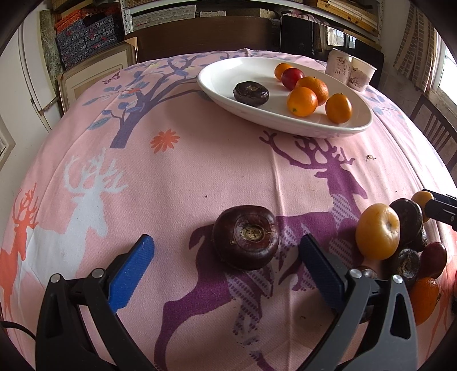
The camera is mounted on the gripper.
Give me the width of the dark purple-brown fruit at 245,232, please. Use a full sentence.
Edge to edge, the dark purple-brown fruit at 245,232 spans 4.0 cm.
I'm trying to figure out if the white oval plate at 219,78 or the dark purple-brown fruit at 245,232 is closer to the camera. Which? Use a full sentence.
Comparing how far the white oval plate at 219,78 and the dark purple-brown fruit at 245,232 are from the camera, the nearer is the dark purple-brown fruit.
